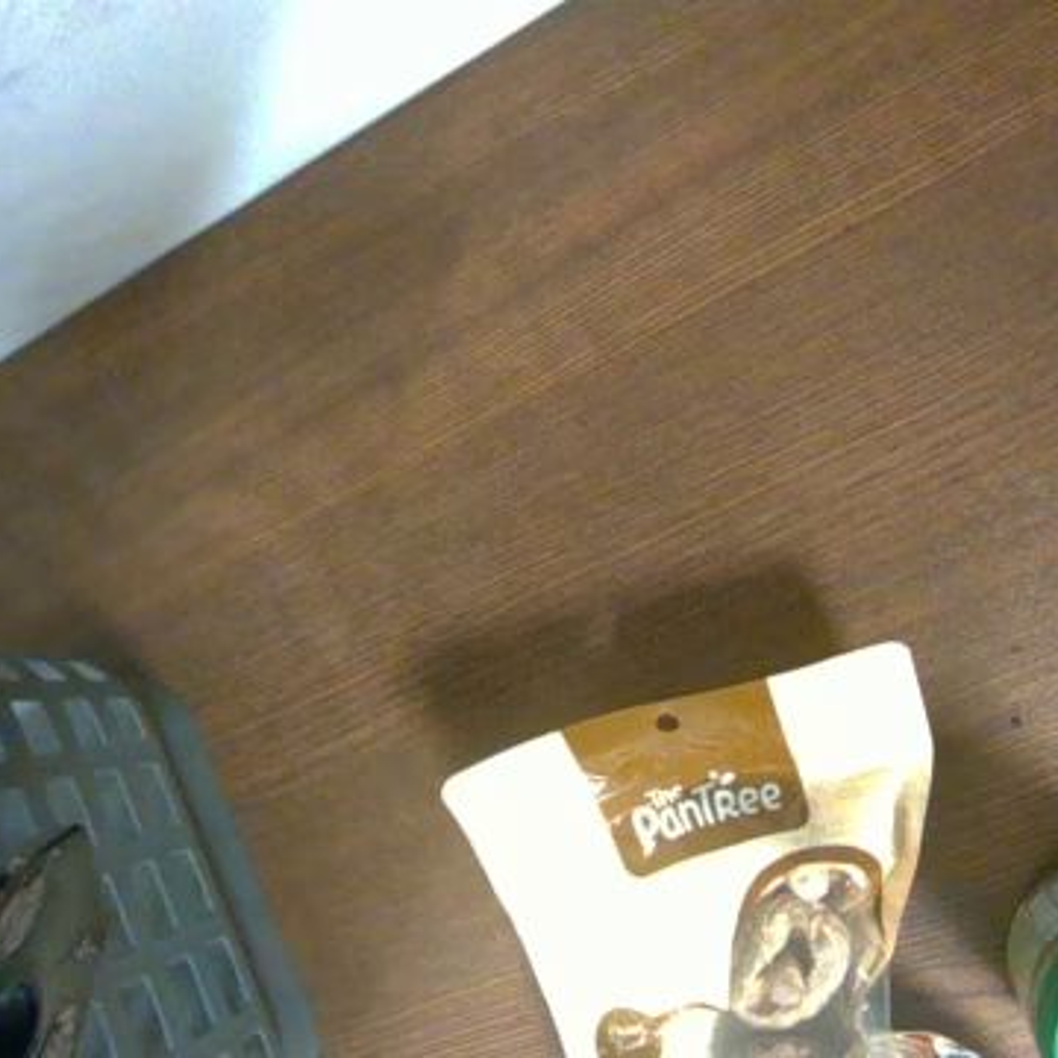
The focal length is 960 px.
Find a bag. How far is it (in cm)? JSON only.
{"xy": [692, 833], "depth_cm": 32.5}
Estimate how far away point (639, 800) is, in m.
0.327
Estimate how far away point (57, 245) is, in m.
0.406
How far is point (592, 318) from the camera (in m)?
0.383
